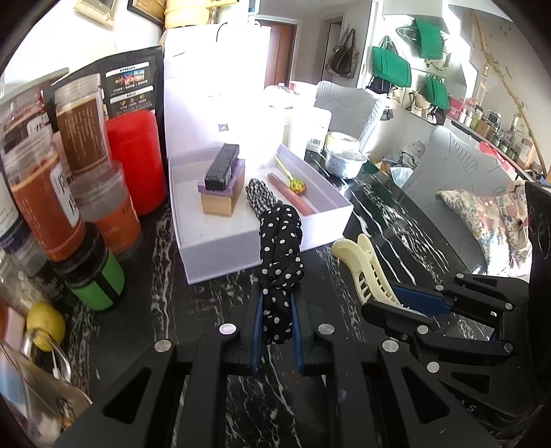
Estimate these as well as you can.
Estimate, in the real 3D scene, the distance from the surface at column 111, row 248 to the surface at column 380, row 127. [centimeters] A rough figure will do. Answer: 239 centimeters.
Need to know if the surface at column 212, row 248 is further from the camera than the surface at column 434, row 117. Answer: No.
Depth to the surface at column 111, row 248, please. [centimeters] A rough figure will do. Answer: 20 centimeters.
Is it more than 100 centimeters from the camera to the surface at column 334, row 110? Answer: No.
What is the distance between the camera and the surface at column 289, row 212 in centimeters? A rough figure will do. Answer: 15 centimeters.
